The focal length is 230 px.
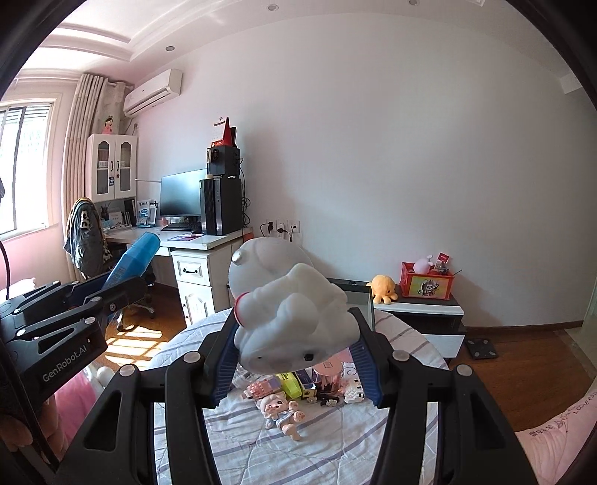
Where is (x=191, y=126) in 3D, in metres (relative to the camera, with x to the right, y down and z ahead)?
(-0.884, -1.122, 1.622)

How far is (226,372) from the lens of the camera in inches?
2.91

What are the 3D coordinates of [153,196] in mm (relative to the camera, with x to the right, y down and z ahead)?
(-1387, -589, 1923)

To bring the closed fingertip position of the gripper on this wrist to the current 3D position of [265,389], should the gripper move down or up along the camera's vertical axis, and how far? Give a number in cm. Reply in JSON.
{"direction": "down", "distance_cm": 14.7}

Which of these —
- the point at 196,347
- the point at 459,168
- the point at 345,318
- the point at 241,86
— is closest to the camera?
the point at 345,318

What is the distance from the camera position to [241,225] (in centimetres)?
159.3

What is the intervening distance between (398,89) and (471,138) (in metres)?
0.608

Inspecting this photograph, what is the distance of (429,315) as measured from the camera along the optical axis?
1082 mm

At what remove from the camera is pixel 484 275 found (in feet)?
4.107

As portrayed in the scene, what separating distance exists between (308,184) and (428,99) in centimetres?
108.5

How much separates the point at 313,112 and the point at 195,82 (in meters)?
1.212

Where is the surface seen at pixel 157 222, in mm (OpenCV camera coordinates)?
(-1306, -323, 1913)

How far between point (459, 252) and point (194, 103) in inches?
95.55

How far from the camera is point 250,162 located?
5.100 feet

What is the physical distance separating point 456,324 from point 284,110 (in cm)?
178.7

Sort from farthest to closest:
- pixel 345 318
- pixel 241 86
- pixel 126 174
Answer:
pixel 126 174
pixel 241 86
pixel 345 318

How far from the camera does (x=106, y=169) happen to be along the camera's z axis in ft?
5.165

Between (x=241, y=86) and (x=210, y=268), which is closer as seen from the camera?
(x=210, y=268)

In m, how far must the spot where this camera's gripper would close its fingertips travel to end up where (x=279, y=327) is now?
0.055

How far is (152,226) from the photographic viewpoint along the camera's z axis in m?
1.892

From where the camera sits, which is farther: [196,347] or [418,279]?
[418,279]

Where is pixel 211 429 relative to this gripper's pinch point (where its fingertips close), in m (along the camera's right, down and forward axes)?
(-0.111, 0.195, 0.098)

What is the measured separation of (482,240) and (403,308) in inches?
32.23

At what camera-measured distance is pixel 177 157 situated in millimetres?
1732

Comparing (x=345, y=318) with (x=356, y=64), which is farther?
(x=356, y=64)

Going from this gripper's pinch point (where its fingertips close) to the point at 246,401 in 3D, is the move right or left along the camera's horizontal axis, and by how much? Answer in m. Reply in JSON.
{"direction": "left", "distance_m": 0.071}

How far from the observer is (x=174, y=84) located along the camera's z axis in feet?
4.841
